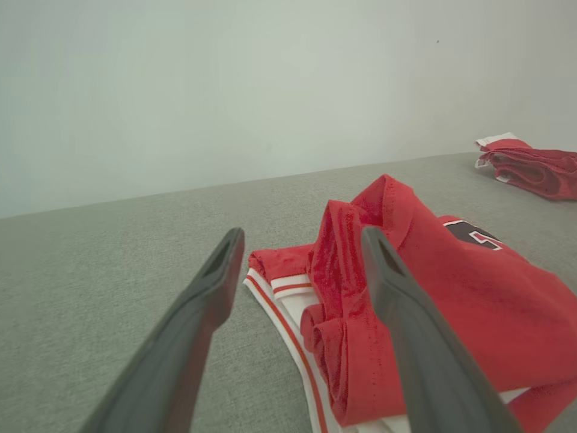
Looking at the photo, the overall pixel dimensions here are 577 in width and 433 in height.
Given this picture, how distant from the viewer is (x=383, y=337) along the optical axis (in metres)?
0.156

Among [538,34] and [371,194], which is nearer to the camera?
[371,194]

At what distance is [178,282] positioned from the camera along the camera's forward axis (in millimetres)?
240

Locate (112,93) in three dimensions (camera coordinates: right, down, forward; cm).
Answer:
(-28.1, -19.7, 47.9)

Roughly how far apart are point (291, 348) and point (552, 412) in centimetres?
16.1

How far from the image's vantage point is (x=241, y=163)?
23.73 inches

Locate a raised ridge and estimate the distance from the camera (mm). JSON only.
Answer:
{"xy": [342, 264], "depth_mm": 180}

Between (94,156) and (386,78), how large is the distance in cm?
58.4

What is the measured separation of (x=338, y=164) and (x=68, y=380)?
23.98 inches

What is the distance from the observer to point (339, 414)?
0.464ft

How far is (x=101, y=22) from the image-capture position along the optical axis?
43.4cm

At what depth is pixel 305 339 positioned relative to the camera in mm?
178

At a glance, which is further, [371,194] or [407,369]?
[371,194]

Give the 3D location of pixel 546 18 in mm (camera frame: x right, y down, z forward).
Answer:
(634, -489, 674)

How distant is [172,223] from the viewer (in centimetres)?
32.1

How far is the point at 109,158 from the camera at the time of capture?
20.45 inches

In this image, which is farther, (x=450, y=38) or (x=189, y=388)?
(x=450, y=38)

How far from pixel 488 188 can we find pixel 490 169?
3.72 inches
